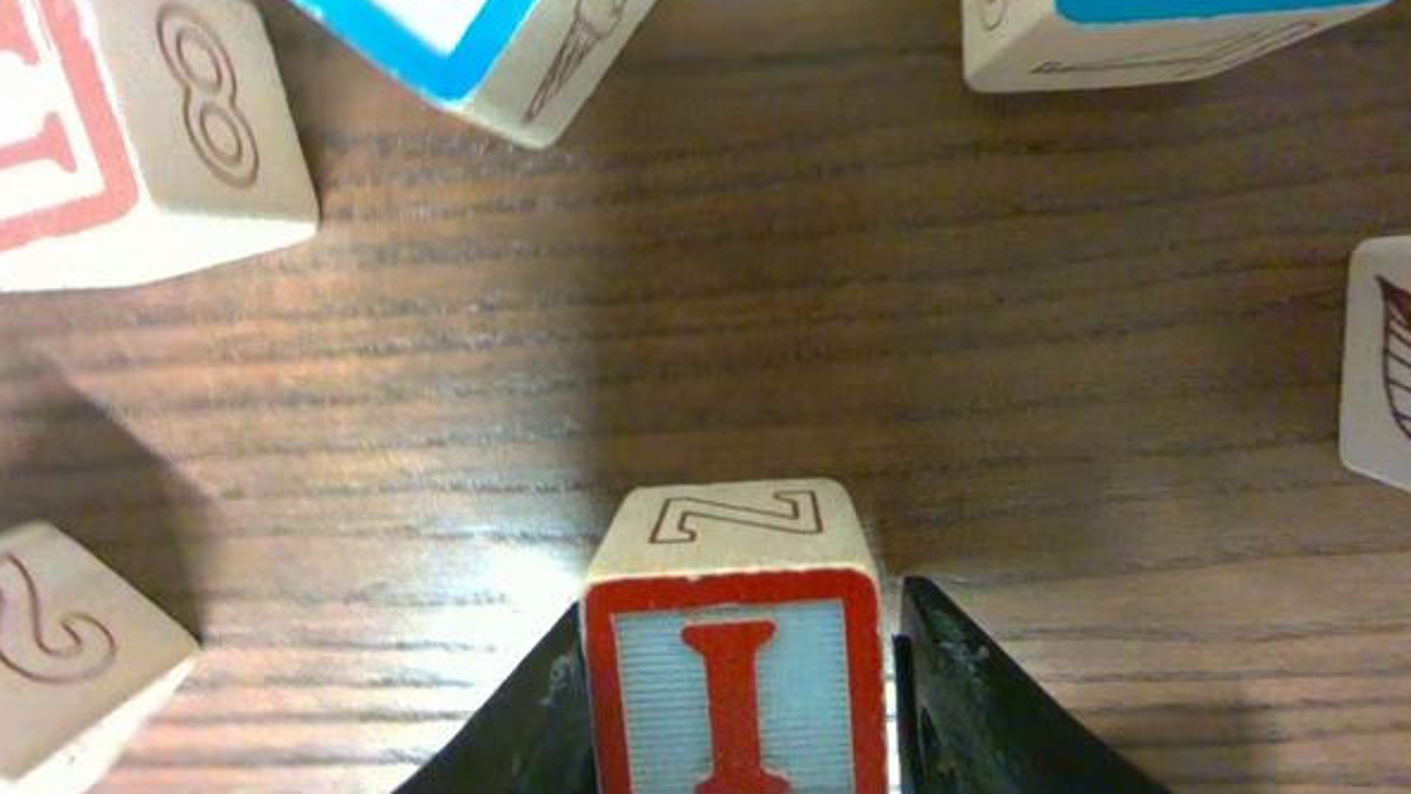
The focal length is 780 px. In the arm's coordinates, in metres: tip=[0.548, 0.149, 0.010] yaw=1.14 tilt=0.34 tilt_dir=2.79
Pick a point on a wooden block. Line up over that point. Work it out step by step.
Wooden block: at (732, 647)
Going straight down, the gripper lands at: (731, 654)
Offset right in the image ≈ 0.001 m
Offset up in the image ≈ 0.010 m
Image right, in the arm's axes = (cos(yaw), sin(yaw)) = (cos(1.14), sin(1.14)) = (0.418, 0.909)
Image up, in the arm's axes = (-sin(yaw), cos(yaw)) = (-0.909, 0.418)
Move = offset right × image right + offset up × image up = 0.001 × (0.418, 0.909) + 0.010 × (-0.909, 0.418) = (-0.009, 0.005) m
Goal = tip + move = (0.548, 0.149) + (-0.009, 0.005) = (0.539, 0.154) m
Length of the move = √((-0.009)² + 0.005²) = 0.010 m
Already lined up (within 0.02 m)? 0.010 < 0.02, so yes
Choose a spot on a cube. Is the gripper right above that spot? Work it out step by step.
Cube: at (1088, 15)
Going straight down, the gripper lands at: (731, 654)
Offset right in the image ≈ 0.031 m
Offset up in the image ≈ 0.068 m
Image right, in the arm's axes = (cos(yaw), sin(yaw)) = (cos(1.14), sin(1.14)) = (0.418, 0.909)
Image up, in the arm's axes = (-sin(yaw), cos(yaw)) = (-0.909, 0.418)
Move = offset right × image right + offset up × image up = 0.031 × (0.418, 0.909) + 0.068 × (-0.909, 0.418) = (-0.049, 0.057) m
Goal = tip + move = (0.548, 0.149) + (-0.049, 0.057) = (0.499, 0.206) m
Length of the move = √((-0.049)² + 0.057²) = 0.075 m
Lined up (within 0.02 m)? 0.075 ≥ 0.02, so no
